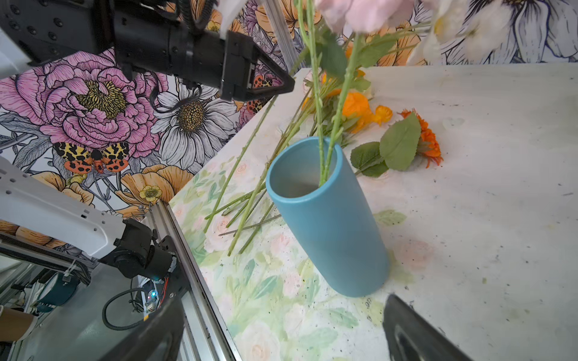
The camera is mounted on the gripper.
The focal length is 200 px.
I'd like the distance from the camera to pixel column 116, row 163.
=> 0.615 m
Which is further into the scene, pixel column 156, row 77 or pixel column 388, row 337?
=> Pixel column 156, row 77
does pixel column 317, row 155 sit closer to the lens than pixel column 484, row 97 does
Reply YES or NO.
=> YES
Can you measure pixel column 156, row 77 to pixel column 317, row 155?
=> 0.634 m
Tell me the distance from the viewpoint to pixel column 225, row 156.
=> 0.690 m
What distance is pixel column 436, row 279 from the camera at?
=> 0.263 m
